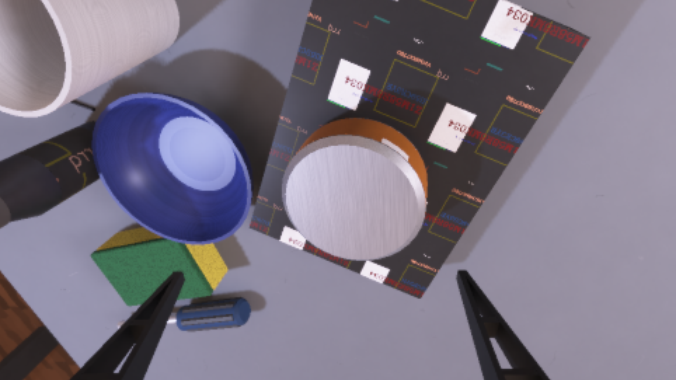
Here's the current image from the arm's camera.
1. What distance is the bowl at <173, 167> from the camera at?
32.5 cm
2. How far is the sponge at <153, 262> located from pixel <52, 84>?
17.0 cm
3. Where along the depth axis is the sponge at <153, 262>, counting from the camera?
34.4 cm
